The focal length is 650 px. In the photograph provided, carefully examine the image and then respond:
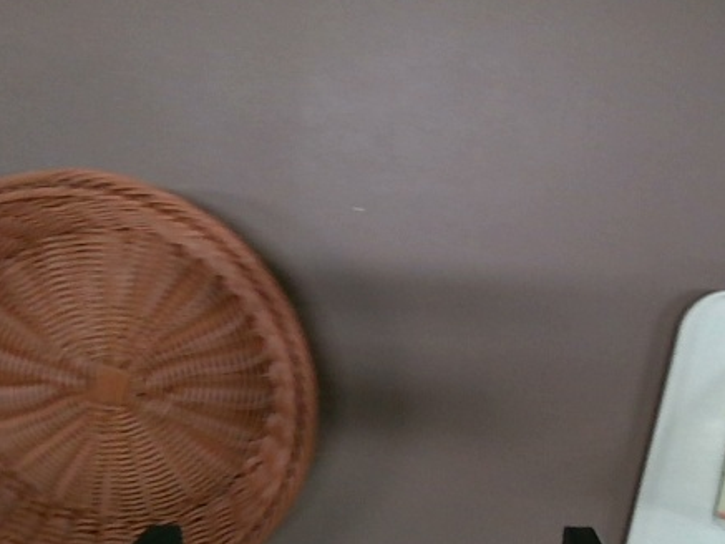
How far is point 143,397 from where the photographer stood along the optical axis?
0.47 m

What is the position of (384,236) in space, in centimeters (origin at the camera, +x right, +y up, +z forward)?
(1.6, 2.4, 45.8)

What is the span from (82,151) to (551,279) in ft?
1.10

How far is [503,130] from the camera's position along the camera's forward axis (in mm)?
444

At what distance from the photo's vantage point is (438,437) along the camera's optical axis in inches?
18.69

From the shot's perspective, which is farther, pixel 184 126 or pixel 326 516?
pixel 326 516

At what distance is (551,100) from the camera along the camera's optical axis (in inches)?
17.30

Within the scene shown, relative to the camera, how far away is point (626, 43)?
432mm

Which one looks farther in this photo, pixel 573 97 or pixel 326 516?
pixel 326 516

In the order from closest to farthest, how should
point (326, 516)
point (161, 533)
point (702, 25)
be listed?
point (161, 533)
point (702, 25)
point (326, 516)

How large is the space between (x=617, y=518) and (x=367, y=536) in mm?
198

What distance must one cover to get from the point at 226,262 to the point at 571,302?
24.1cm

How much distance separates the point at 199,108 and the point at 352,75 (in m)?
0.10

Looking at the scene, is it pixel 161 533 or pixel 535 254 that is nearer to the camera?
pixel 161 533

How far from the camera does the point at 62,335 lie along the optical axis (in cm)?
47.0

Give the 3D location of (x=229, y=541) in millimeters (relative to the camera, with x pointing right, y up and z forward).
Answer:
(-93, -189, 446)

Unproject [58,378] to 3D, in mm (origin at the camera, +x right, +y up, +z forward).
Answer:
(-215, -77, 474)

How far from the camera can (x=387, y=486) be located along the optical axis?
482mm

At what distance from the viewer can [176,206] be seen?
1.335 ft

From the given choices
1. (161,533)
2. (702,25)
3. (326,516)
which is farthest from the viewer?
(326,516)

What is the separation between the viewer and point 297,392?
42.7 centimetres

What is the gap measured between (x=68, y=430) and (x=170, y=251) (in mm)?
155

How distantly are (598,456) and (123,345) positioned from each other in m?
0.36
